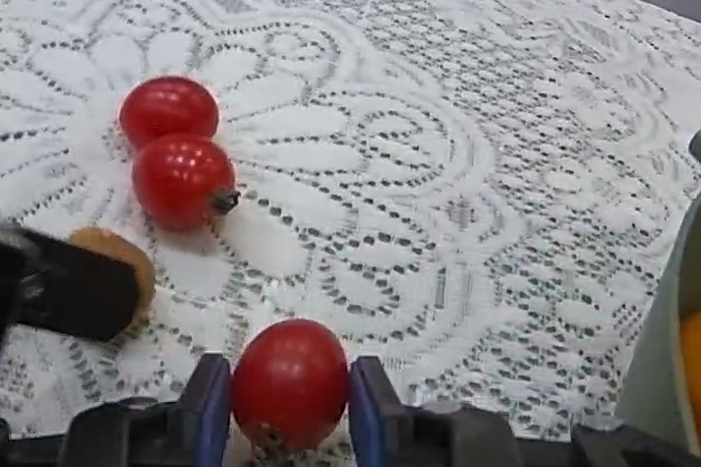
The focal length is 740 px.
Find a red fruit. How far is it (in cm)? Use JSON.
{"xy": [185, 182], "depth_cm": 21.3}
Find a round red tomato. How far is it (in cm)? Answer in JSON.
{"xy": [289, 381], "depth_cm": 13.8}
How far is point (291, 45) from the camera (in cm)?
32.6
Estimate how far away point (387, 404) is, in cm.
11.4
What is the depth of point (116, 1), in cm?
33.5
